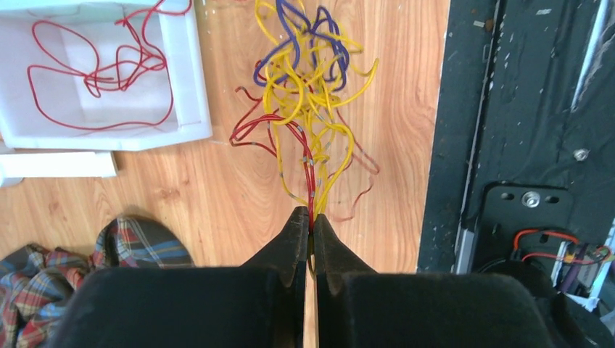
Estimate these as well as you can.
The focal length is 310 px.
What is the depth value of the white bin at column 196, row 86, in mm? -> 273 millimeters
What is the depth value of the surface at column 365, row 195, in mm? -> 313 millimeters
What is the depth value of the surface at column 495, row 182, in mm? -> 281 millimeters
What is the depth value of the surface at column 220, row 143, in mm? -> 327 millimeters
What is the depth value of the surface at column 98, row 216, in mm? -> 398 millimeters
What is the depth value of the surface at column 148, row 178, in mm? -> 361 millimeters
